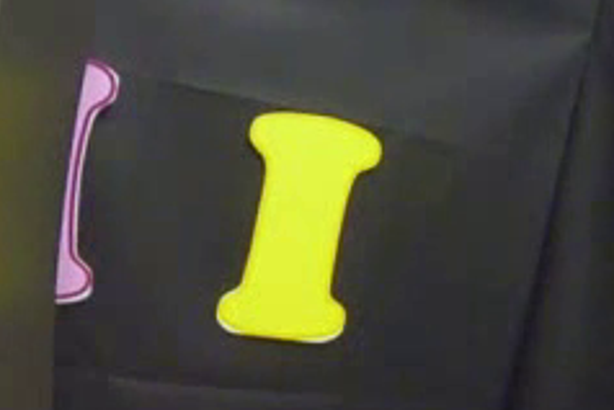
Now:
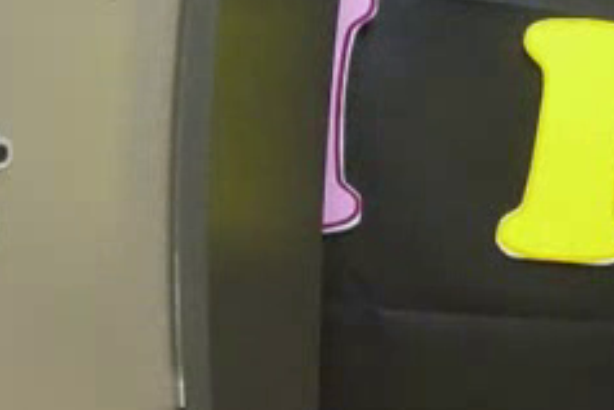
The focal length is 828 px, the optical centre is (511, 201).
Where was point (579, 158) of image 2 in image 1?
[295, 243]
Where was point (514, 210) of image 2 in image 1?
[234, 289]
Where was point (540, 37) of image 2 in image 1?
[265, 129]
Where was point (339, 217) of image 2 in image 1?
[71, 290]
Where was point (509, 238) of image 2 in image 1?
[229, 315]
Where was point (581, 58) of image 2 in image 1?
[302, 150]
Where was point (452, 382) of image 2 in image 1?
out of view
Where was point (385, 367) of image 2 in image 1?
out of view
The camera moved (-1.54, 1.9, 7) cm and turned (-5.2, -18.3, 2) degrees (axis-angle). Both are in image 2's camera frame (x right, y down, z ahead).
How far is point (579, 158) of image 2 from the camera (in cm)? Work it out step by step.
In image 1: (295, 243)
Lens distortion: too large to triangulate
Estimated depth ≈ 78.5 cm
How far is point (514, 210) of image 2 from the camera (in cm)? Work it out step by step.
In image 1: (234, 289)
Lens distortion: too large to triangulate
Estimated depth ≈ 79.0 cm
